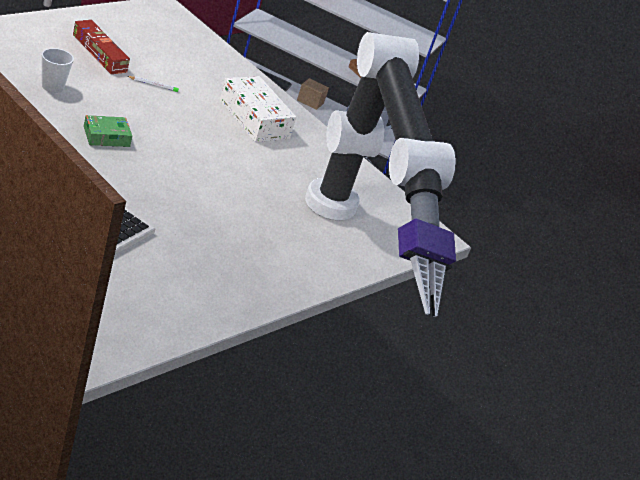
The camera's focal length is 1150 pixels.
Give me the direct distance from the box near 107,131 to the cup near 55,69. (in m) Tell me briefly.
It comes to 0.20 meters.

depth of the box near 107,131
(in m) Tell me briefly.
It's about 2.39 meters away.

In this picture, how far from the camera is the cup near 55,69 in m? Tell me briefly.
It's roughly 2.46 meters from the lens.

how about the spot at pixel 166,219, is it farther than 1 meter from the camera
yes

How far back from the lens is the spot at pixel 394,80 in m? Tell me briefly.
2.15 meters or so.

